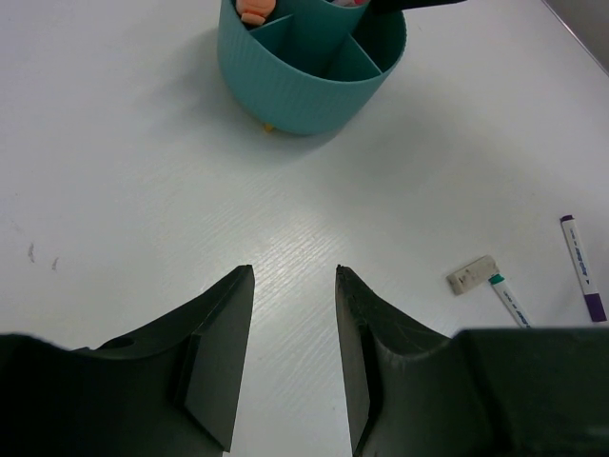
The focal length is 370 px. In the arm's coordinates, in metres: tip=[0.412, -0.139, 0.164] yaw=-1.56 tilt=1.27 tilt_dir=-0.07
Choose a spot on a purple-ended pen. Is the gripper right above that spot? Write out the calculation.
Purple-ended pen: pixel (574, 242)
Spot straight below the gripper: (244, 326)
Gap right in the image ≈ 0.372 m
Gap up in the image ≈ 0.108 m
Image right, in the arm's axes = (cos(yaw), sin(yaw)) = (cos(-1.56), sin(-1.56)) = (0.011, -1.000)
Image up, in the arm's axes = (-sin(yaw), cos(yaw)) = (1.000, 0.011)
Move = gap right × image right + gap up × image up = 0.372 × (0.011, -1.000) + 0.108 × (1.000, 0.011) = (0.112, -0.371) m
New position = tip + move = (0.412, -0.139) + (0.112, -0.371) = (0.524, -0.510) m
Length of the move = √(0.112² + (-0.371)²) = 0.388 m
Lined up (within 0.02 m)? 0.388 ≥ 0.02, so no
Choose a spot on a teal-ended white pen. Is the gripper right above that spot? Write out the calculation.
Teal-ended white pen: pixel (498, 281)
Spot straight below the gripper: (244, 326)
Gap right in the image ≈ 0.249 m
Gap up in the image ≈ 0.053 m
Image right, in the arm's axes = (cos(yaw), sin(yaw)) = (cos(-1.56), sin(-1.56)) = (0.011, -1.000)
Image up, in the arm's axes = (-sin(yaw), cos(yaw)) = (1.000, 0.011)
Move = gap right × image right + gap up × image up = 0.249 × (0.011, -1.000) + 0.053 × (1.000, 0.011) = (0.056, -0.248) m
New position = tip + move = (0.412, -0.139) + (0.056, -0.248) = (0.468, -0.387) m
Length of the move = √(0.056² + (-0.248)²) = 0.254 m
Lined up (within 0.02 m)? 0.254 ≥ 0.02, so no
